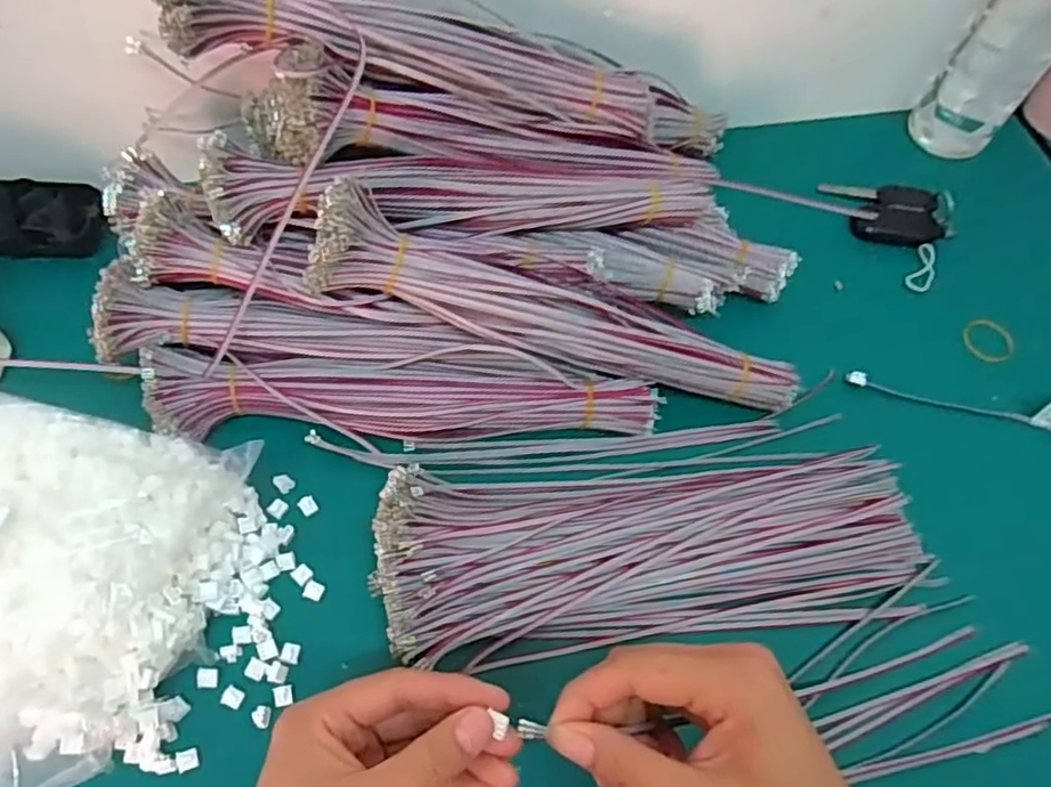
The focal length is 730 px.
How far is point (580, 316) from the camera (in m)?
0.39
